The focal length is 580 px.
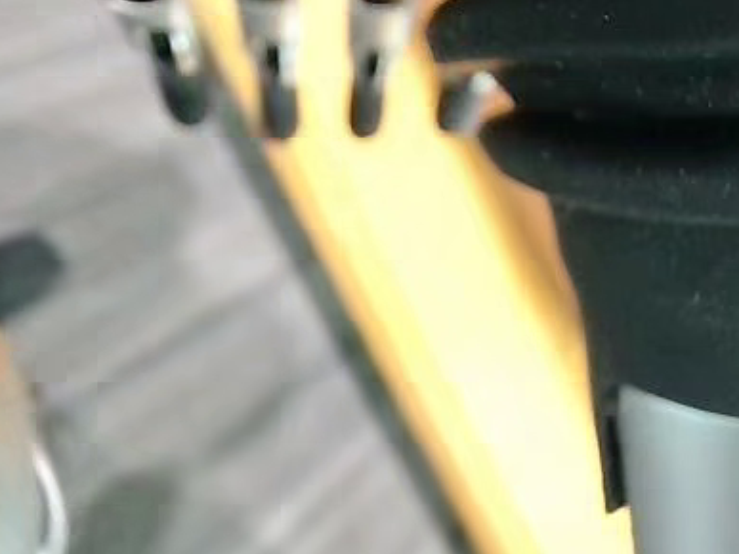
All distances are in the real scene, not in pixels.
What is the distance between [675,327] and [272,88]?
4.59 inches

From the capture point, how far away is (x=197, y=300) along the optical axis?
1.935 ft

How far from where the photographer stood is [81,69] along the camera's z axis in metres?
0.532

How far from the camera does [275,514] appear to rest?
2.074 ft

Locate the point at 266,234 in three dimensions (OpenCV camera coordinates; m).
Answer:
(-0.117, -0.049, 0.642)

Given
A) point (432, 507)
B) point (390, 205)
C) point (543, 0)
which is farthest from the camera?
point (432, 507)

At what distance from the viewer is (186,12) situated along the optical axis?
14.1cm

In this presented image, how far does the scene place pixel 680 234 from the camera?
0.242ft

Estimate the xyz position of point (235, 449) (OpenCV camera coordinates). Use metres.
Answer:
(-0.141, 0.181, 0.608)

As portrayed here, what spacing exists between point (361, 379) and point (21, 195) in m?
0.423

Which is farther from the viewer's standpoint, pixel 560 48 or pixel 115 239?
pixel 115 239

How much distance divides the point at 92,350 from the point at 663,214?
55.1cm

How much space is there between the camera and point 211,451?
59.1 centimetres

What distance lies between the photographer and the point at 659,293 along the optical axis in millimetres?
80

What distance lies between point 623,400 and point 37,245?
536 mm

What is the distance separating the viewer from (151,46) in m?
0.146

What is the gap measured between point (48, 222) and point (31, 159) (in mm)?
61

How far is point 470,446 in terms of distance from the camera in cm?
53.1

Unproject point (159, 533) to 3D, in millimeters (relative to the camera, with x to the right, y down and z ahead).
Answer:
(-205, 249, 557)

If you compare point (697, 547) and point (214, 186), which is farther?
point (214, 186)

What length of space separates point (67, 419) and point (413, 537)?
0.441 metres

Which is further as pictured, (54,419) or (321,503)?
(321,503)

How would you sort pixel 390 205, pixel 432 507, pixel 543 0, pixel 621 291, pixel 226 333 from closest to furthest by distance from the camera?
pixel 543 0, pixel 621 291, pixel 390 205, pixel 226 333, pixel 432 507
